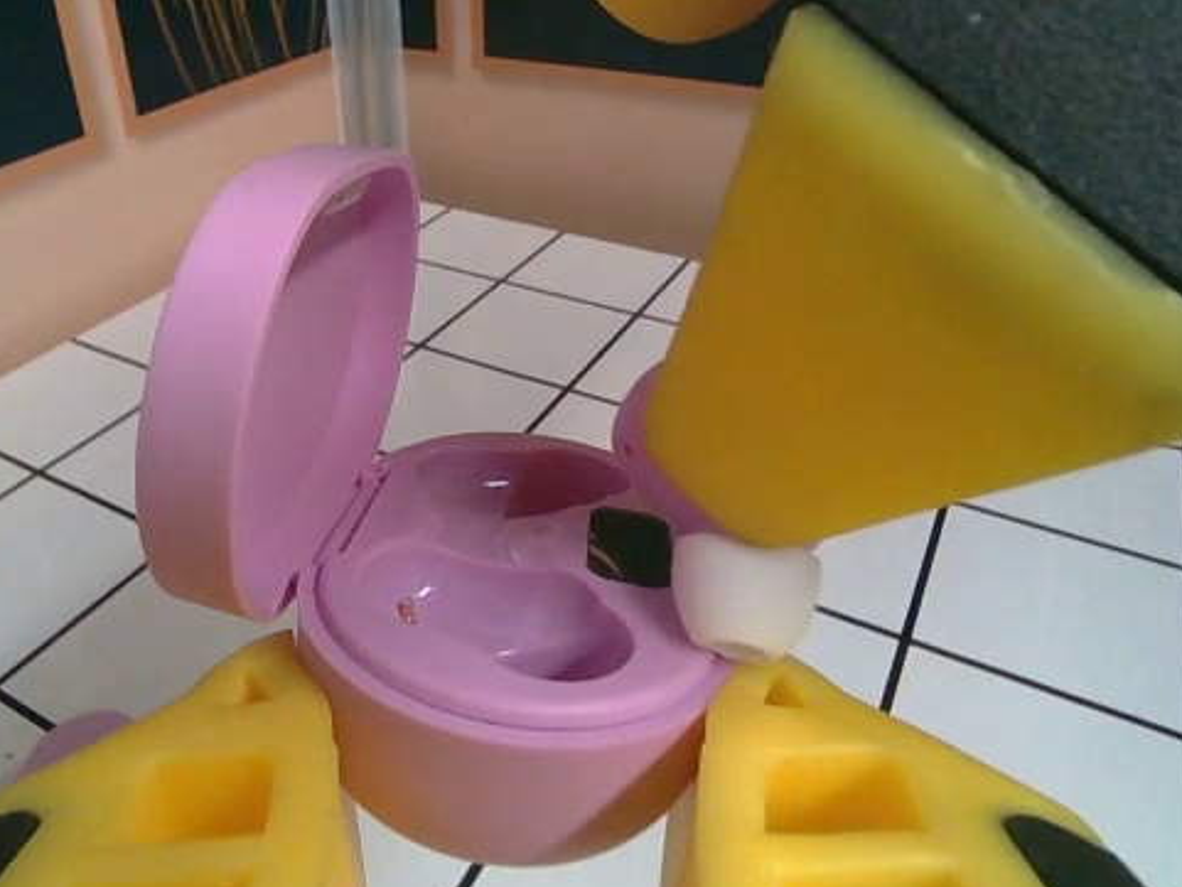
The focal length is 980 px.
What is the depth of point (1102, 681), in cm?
36.6
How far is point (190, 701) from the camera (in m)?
0.078
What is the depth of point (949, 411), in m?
0.063
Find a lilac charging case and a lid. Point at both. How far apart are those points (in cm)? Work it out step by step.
Lilac charging case: pixel (519, 696), depth ≈ 7.2 cm
Lid: pixel (310, 411), depth ≈ 10.4 cm
Offset in the image plane ≈ 2.9 cm
Depth offset = 10.4 − 7.2 = 3.2 cm
Distance = √(offset in the image plane² + depth offset²) = √(2.9² + 3.2²) = 4.3 cm
